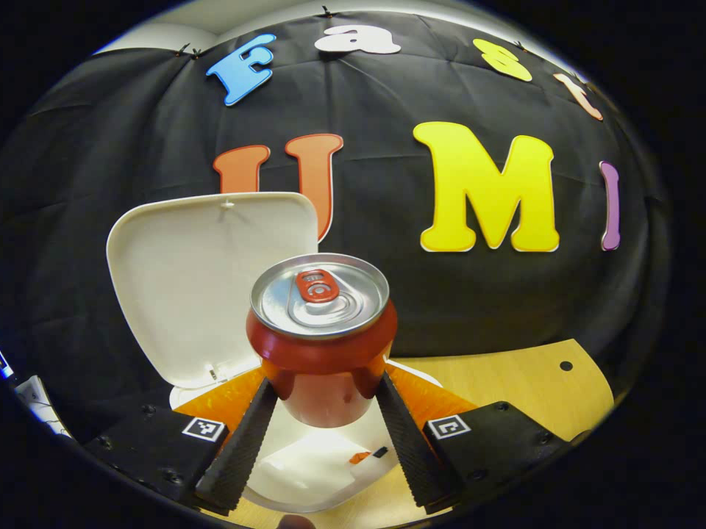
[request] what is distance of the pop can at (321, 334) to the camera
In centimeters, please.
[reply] approximately 7.0 cm
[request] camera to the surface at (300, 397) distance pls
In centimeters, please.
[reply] approximately 8.7 cm
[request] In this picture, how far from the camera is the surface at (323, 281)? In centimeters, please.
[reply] approximately 8.7 cm
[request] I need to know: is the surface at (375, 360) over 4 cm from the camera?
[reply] yes
